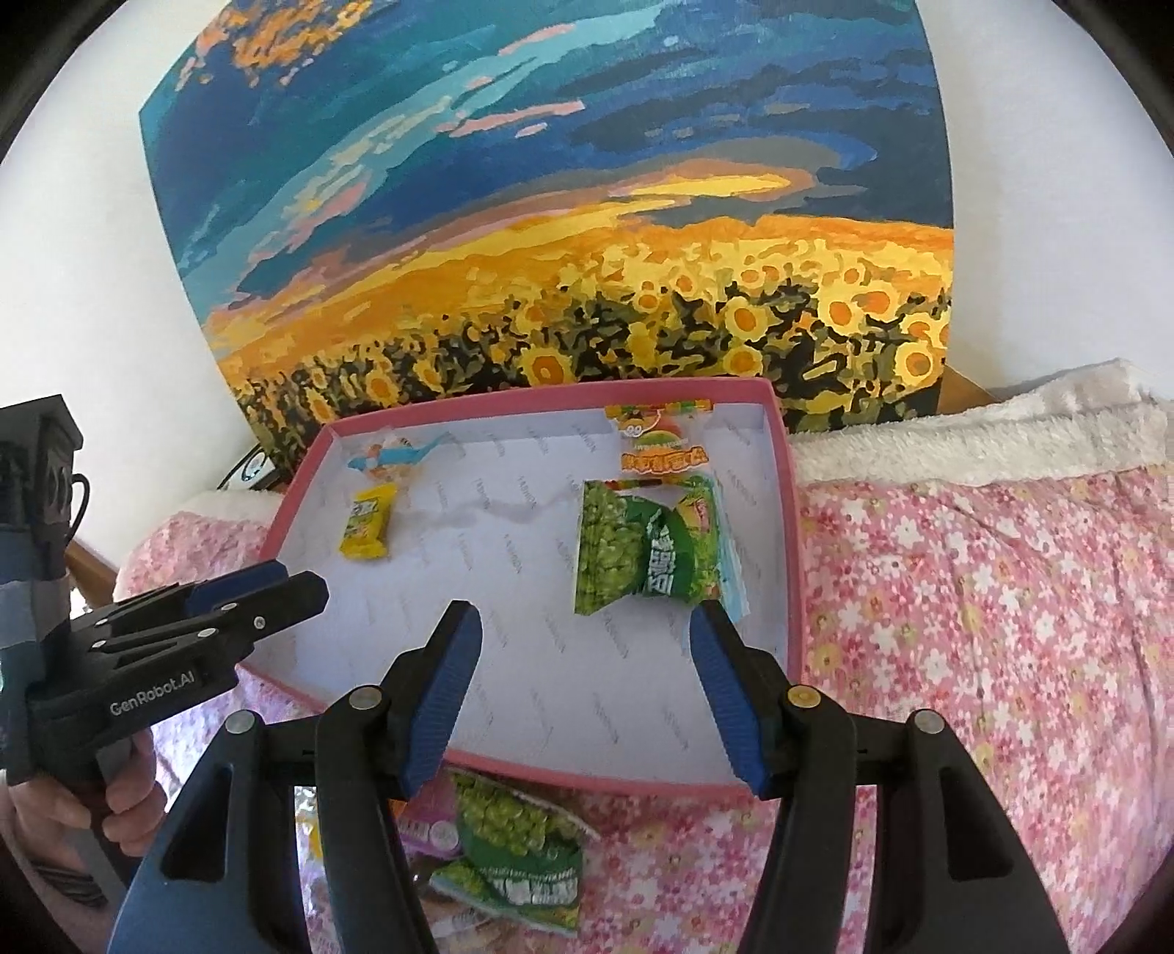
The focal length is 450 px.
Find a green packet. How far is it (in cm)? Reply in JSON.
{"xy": [637, 544], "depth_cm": 16.6}
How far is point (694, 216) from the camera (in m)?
0.17
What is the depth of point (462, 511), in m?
0.23
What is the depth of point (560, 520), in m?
0.21
